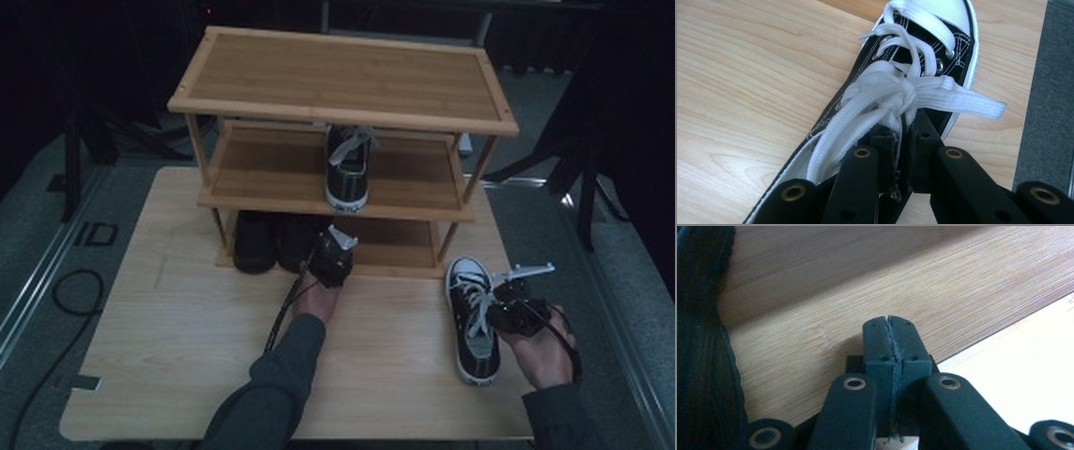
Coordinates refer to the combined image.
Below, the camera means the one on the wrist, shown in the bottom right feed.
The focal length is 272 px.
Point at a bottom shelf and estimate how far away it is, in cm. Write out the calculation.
Position in the image: (908, 262)
Opposite edges: (720, 303), (1050, 303)
Apparent size = 1050 − 720 = 330 px
Actual size ≈ 16.3 cm
Distance from the camera = focal length × actual size ÷ apparent size = 272 × 16.3 ÷ 330 = 13.4 cm
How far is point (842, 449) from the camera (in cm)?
5.1
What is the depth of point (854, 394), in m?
0.07
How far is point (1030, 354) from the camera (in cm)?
11.8
